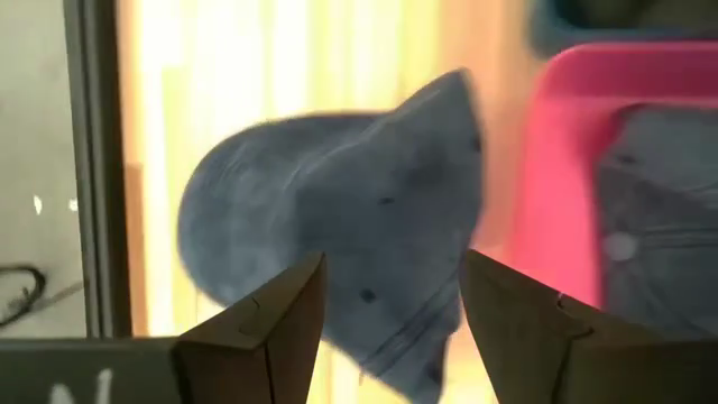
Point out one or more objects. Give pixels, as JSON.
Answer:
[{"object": "blue denim hat", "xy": [336, 213]}]

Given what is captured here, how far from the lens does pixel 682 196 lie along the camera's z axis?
18.8 cm

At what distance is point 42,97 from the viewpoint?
49.56 inches

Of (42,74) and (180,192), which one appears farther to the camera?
(42,74)

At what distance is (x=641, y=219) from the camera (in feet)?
0.652

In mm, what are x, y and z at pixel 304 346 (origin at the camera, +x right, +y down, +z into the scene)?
(-13, 31, 80)

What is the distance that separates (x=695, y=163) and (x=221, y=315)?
23.3 cm

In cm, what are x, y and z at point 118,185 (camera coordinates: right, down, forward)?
(-22.6, -1.8, 33.4)

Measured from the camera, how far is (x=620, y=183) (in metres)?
0.203

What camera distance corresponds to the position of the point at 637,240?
7.88 inches

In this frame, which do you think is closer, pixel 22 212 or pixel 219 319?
pixel 219 319

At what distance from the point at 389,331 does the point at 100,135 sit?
30.8 centimetres

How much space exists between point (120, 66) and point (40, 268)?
1.410 meters

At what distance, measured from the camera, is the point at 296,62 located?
10.83 inches

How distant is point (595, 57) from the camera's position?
16.9cm

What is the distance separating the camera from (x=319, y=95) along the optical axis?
0.897 feet

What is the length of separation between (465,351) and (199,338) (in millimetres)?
241

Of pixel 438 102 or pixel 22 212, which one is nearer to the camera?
pixel 438 102
